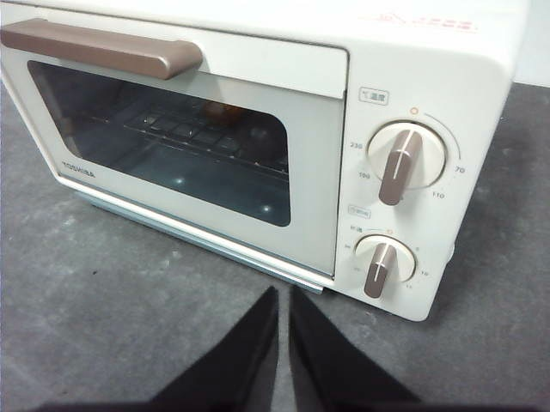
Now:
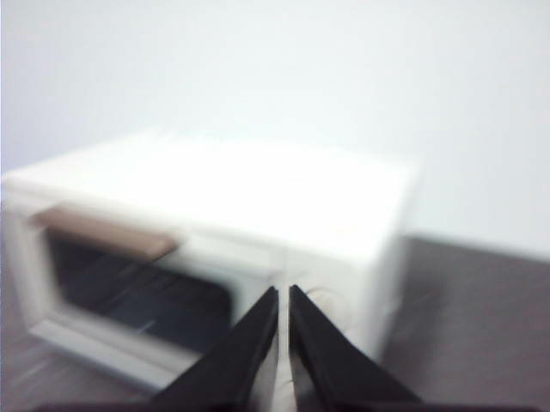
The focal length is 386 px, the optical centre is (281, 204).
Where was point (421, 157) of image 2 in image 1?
out of view
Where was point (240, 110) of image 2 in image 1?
out of view
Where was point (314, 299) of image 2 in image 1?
[399, 135]
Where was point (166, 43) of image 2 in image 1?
out of view
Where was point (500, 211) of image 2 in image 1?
out of view
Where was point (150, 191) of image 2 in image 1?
out of view
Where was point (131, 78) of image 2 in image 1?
out of view
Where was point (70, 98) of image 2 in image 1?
out of view
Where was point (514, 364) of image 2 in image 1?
out of view
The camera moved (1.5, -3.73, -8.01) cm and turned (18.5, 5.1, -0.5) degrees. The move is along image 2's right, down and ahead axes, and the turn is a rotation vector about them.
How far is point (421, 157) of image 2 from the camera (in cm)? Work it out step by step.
Match in image 1: out of view, so can't triangulate
Estimated depth ≈ 63.8 cm
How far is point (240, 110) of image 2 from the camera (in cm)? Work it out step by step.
Match in image 1: out of view, so can't triangulate
Estimated depth ≈ 72.3 cm
